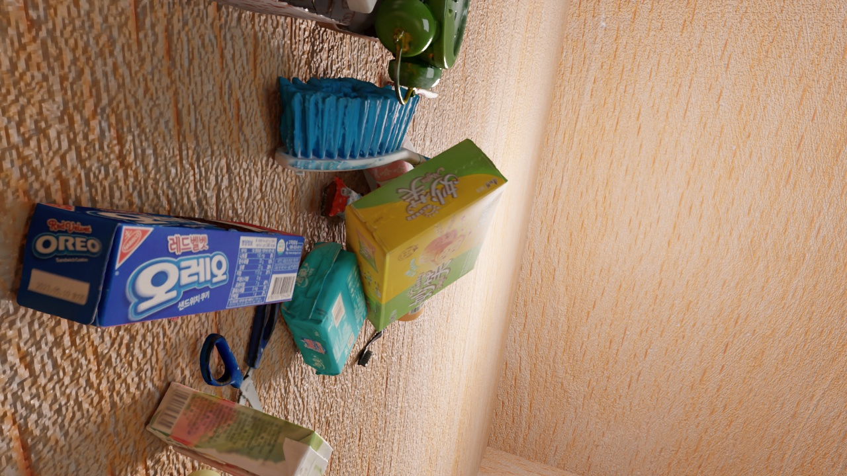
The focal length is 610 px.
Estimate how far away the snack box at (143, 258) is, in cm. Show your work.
Edges: (21, 262), (293, 289)
True size ≈ 17.8 cm
Size in the image = √((293 - 21)² + (289 - 262)²) = 273 px
Depth = focal length · true size / size in the image = 610 · 17.8 / 273 = 39.8 cm
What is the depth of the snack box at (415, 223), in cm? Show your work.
Edges: (359, 270), (506, 179)
True size ≈ 19.5 cm
Size in the image = √((506 - 359)² + (270 - 179)²) = 173 px
Depth = focal length · true size / size in the image = 610 · 19.5 / 173 = 68.8 cm
